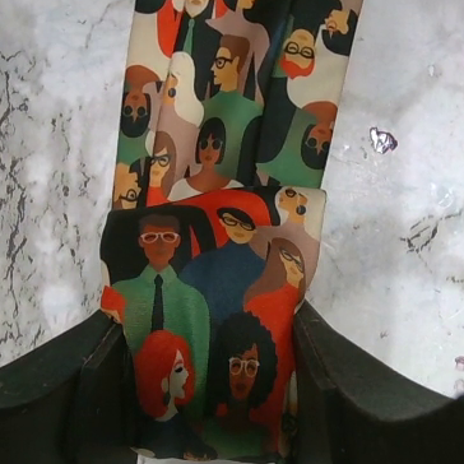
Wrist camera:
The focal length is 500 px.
fingertips to the printed fabric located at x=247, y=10 along approach axis (cm): 7.0
the necktie located at x=159, y=281 distance (gripper tips) (cm): 4.1
side offset from the fingertips to the printed fabric (cm; count right as positive): 0.9
